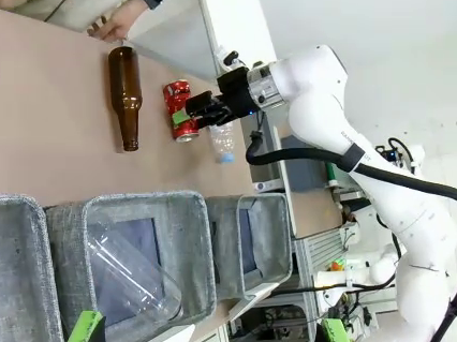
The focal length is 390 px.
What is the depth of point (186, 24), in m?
2.146
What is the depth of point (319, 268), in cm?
202.7
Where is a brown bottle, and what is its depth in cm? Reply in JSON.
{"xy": [124, 74], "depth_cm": 64.0}
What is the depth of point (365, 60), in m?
2.769
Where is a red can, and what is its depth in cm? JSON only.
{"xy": [177, 92], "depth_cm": 79.1}
